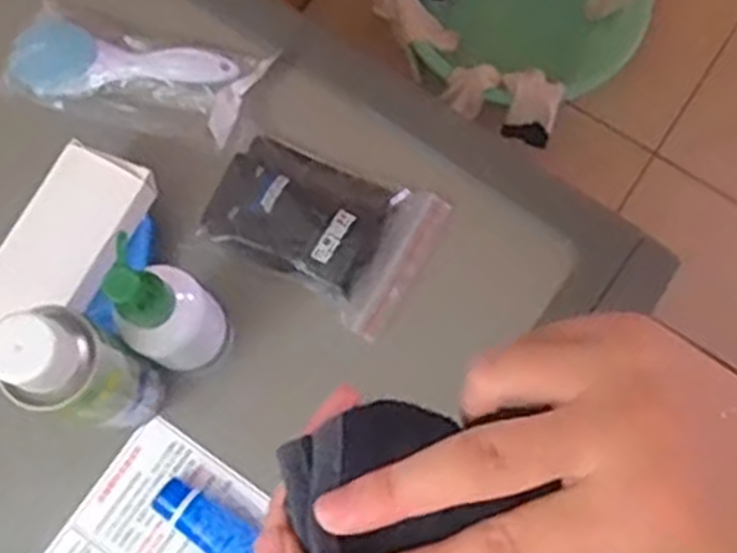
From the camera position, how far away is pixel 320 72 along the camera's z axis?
0.630 metres

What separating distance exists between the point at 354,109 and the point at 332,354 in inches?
6.47

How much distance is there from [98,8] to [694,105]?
103.0 cm

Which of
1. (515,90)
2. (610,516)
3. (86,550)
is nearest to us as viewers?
(610,516)

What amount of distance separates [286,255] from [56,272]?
13.1 cm

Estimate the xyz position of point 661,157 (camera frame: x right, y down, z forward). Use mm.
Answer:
(441, -180, 1413)

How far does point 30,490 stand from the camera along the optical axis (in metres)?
0.587

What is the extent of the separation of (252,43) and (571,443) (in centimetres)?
44.3

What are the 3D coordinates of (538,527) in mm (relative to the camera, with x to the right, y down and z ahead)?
(46, 67, 255)

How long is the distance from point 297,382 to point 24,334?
7.45 inches

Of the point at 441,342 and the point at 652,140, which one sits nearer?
the point at 441,342

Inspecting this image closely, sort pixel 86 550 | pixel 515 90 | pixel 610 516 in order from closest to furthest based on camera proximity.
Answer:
pixel 610 516 < pixel 86 550 < pixel 515 90

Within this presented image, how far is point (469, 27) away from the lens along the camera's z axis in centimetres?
149.6

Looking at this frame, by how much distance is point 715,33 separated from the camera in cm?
143.7

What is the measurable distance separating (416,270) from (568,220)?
0.337 ft

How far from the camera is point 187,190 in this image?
596 millimetres

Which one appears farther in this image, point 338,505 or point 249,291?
point 249,291

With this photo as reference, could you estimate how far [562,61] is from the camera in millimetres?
1469

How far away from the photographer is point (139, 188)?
0.554 meters

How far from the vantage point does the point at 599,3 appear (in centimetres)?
144.2

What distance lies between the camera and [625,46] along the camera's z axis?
1.418 metres

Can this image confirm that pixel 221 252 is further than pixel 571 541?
Yes

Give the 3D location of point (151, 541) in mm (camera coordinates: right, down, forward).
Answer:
(-127, 155, 561)
